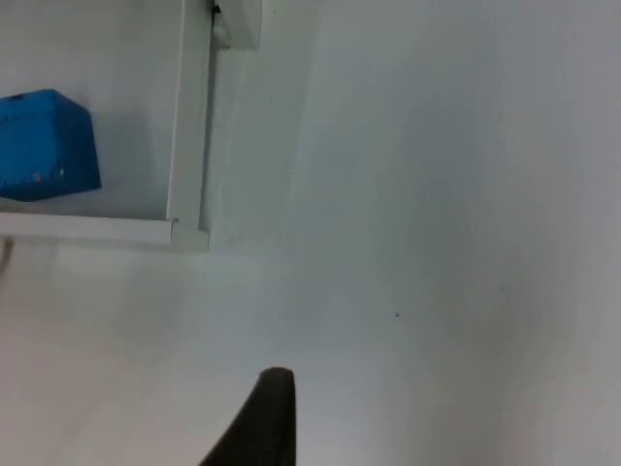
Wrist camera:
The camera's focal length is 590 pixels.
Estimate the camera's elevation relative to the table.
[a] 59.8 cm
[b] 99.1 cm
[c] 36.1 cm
[c]
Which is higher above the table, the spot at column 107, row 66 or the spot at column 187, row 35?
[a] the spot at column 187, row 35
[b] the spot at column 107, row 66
[a]
